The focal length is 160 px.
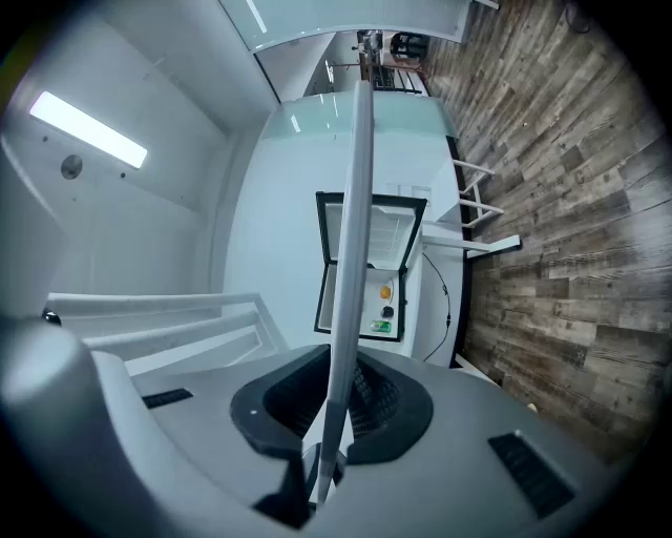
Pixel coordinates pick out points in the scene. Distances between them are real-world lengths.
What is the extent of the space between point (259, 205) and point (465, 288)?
219.0 centimetres

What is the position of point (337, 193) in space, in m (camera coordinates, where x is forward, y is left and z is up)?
(0.600, -0.005, 0.296)

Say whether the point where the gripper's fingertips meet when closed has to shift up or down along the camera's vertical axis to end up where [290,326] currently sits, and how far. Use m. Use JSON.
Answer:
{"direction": "down", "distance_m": 0.487}

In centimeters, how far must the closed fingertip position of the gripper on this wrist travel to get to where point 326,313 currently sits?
82.9

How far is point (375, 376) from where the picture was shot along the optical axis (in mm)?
70

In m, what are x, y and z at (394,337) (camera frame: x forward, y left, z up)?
(0.740, -0.293, -0.353)

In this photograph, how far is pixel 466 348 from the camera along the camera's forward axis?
103.1 centimetres

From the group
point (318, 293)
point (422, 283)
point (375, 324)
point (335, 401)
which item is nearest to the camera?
point (335, 401)

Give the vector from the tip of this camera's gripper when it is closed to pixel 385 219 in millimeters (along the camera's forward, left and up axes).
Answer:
(516, -211, 255)

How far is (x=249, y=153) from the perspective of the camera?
5.745 feet

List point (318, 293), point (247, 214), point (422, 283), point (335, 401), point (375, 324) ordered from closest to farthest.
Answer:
point (335, 401)
point (375, 324)
point (422, 283)
point (318, 293)
point (247, 214)

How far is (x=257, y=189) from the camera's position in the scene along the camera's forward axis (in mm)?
1626

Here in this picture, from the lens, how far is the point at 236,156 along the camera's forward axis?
64.38 inches

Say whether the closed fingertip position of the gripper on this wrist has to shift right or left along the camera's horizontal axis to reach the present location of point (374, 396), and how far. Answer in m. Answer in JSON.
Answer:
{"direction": "right", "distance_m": 0.027}

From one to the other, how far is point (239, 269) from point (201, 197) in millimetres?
947

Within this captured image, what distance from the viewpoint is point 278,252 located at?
4.877 feet

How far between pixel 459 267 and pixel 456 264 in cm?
4.1

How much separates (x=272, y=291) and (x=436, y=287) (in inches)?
57.77

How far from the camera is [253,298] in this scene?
4.717 ft

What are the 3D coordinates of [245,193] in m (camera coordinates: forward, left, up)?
(1.650, 1.093, 0.889)

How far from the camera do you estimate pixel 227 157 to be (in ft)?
5.016

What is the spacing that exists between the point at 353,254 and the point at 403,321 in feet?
2.757

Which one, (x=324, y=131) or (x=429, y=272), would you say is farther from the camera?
(x=324, y=131)

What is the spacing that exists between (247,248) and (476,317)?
7.323 feet

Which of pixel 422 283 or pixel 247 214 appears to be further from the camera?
pixel 247 214

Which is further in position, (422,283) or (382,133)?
(382,133)

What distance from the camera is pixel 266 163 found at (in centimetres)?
166.6
